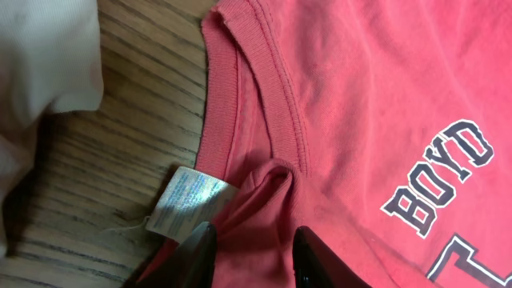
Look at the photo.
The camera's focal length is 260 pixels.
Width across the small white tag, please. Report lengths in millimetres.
24 millimetres
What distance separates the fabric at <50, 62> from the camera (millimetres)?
78 millimetres
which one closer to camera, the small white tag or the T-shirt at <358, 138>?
the small white tag
